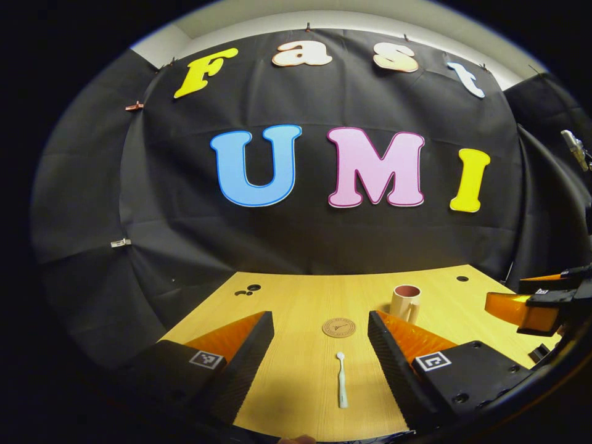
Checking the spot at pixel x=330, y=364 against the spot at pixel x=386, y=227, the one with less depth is the spot at pixel x=330, y=364.
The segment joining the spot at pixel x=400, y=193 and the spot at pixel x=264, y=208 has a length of 50 centimeters.
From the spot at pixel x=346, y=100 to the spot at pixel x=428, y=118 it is 32 centimeters.
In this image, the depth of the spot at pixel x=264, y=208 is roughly 71 centimeters.
